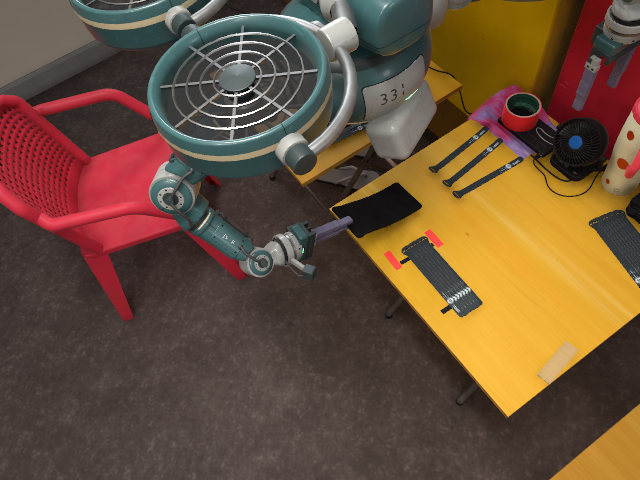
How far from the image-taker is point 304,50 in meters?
0.711

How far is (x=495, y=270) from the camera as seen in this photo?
1.142 meters

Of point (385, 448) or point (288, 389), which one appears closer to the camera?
point (385, 448)

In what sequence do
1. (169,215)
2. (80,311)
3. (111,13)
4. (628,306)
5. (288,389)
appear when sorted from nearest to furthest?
(111,13) < (628,306) < (169,215) < (288,389) < (80,311)

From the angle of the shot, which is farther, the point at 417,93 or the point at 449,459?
the point at 449,459

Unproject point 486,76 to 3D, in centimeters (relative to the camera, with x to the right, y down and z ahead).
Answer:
(46.2, -45.4, 146.3)

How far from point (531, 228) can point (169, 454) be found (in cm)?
117.8

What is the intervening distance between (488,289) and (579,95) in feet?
1.374

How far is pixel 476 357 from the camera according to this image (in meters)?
1.053

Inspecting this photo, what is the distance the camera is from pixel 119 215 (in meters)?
1.323

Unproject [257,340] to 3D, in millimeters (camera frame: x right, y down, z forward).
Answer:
(-200, 321, 1684)

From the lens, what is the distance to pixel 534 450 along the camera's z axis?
1425 mm

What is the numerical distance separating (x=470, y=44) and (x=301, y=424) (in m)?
1.175

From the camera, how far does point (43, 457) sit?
5.185 ft

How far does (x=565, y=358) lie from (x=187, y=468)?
1.075m

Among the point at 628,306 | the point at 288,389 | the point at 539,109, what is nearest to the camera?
the point at 628,306

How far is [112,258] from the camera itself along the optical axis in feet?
6.276

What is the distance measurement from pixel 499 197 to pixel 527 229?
0.335 feet

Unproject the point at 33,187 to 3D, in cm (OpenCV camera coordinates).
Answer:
(-77.0, -14.1, 141.6)

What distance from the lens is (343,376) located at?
62.64 inches

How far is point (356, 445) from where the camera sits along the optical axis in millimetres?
1488

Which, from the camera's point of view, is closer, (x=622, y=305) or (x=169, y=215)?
(x=622, y=305)

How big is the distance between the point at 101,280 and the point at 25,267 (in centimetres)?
54.9
